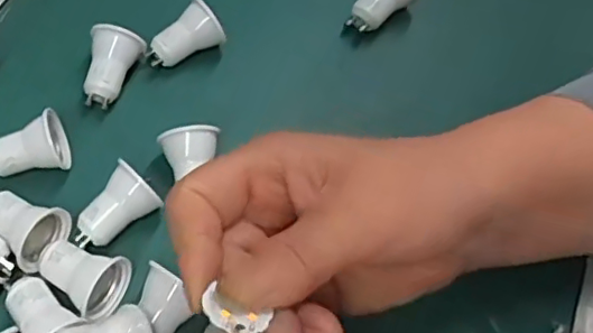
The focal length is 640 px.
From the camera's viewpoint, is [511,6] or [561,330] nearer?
[561,330]

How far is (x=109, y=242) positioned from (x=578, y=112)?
0.745ft

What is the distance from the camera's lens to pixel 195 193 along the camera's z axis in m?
0.243

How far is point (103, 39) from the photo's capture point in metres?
0.353

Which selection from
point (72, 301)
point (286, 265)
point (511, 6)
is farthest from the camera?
point (511, 6)

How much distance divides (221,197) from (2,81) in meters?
0.202

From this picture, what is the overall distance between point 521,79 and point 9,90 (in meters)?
0.616

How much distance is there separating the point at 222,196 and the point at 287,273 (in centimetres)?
3.8

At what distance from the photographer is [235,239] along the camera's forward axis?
0.250 m

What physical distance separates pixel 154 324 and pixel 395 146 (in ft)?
0.437

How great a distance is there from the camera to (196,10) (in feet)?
1.216

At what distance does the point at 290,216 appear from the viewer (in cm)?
25.2

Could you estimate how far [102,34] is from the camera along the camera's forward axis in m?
0.353

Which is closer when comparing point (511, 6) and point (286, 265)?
point (286, 265)

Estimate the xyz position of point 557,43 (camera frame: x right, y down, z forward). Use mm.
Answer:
(284, -141, 773)

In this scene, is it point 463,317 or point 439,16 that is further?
point 439,16

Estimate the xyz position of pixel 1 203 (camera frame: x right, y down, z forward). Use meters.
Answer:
(-0.150, 0.020, 0.309)

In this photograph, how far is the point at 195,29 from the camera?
0.373 meters

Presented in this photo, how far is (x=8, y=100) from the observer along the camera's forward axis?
0.359 m

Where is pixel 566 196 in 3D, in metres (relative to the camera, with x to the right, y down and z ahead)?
(0.109, 0.011, 0.296)

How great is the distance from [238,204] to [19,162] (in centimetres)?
14.6

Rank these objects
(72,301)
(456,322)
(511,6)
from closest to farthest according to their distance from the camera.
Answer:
(72,301) < (456,322) < (511,6)

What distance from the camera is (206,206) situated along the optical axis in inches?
9.48
